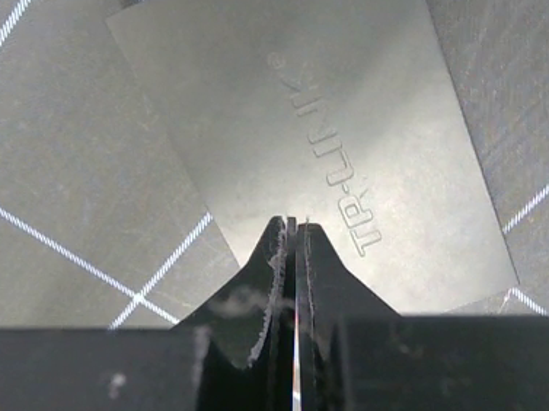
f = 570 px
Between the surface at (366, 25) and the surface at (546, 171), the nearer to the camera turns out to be the surface at (366, 25).
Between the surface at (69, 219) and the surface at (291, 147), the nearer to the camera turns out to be the surface at (291, 147).
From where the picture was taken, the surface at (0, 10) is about 20.8 centimetres away.
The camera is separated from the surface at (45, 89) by 22.1 centimetres.
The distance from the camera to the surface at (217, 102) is 19.7 centimetres.
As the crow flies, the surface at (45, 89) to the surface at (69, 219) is 5.6 centimetres.
